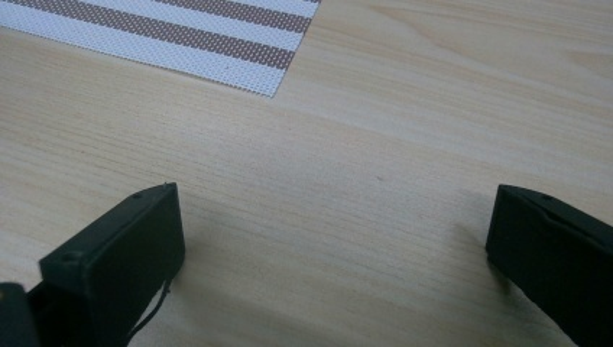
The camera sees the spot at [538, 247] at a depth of seven centimetres.
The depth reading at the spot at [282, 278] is nine centimetres.
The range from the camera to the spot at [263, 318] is nine centimetres.
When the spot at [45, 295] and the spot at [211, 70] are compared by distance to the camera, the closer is the spot at [45, 295].
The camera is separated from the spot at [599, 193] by ten centimetres.
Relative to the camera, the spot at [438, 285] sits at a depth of nine centimetres.
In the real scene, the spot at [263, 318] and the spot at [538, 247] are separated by seven centimetres, point to point.
